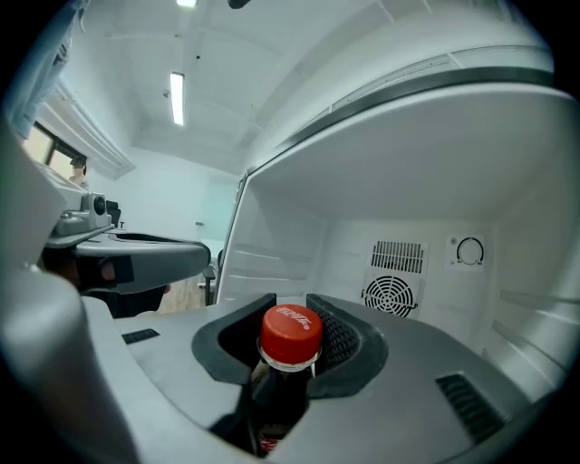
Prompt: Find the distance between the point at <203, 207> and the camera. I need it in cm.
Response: 309.8 cm

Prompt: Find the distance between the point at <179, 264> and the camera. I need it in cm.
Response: 8.2 cm

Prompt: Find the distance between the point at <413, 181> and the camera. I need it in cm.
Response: 10.7 cm

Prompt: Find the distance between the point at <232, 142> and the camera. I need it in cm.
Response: 317.5 cm

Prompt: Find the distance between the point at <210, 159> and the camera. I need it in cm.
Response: 313.2 cm

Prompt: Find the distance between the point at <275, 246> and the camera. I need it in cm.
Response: 25.0 cm

